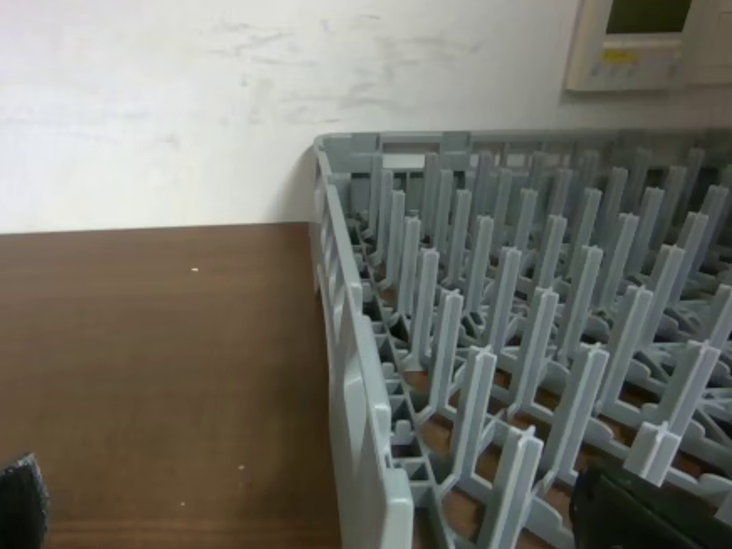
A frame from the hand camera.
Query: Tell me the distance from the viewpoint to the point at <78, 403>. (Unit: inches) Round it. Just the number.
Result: 14
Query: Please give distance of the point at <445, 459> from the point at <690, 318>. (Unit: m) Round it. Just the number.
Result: 0.25
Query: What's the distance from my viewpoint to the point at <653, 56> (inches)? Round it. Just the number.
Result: 24
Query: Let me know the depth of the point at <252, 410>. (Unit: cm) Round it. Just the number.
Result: 35
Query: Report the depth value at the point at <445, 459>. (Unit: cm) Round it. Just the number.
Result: 31
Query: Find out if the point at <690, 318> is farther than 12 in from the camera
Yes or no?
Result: Yes.
